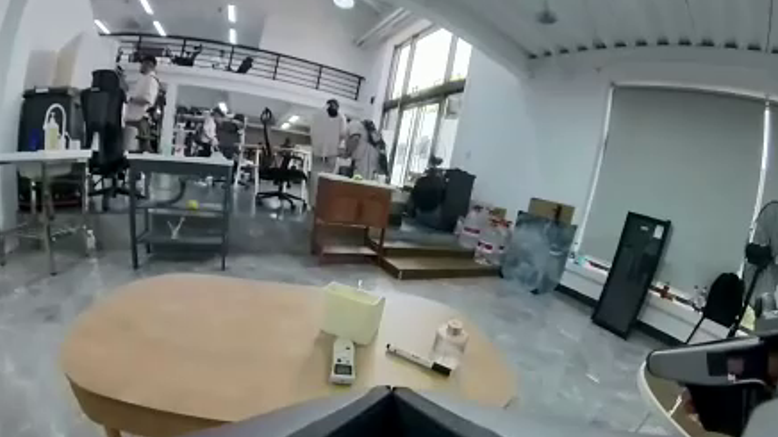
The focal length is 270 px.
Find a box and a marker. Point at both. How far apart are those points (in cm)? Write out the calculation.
Box: pixel (354, 313), depth ≈ 54.8 cm
Marker: pixel (402, 354), depth ≈ 55.3 cm
Offset across the image ≈ 13.4 cm
Depth offset = 55.3 − 54.8 = 0.5 cm
Straight-line distance = √(offset across the image² + depth offset²) = √(13.4² + 0.5²) = 13.4 cm
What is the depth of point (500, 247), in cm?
304.0
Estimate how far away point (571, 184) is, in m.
2.76
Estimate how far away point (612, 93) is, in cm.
234.6
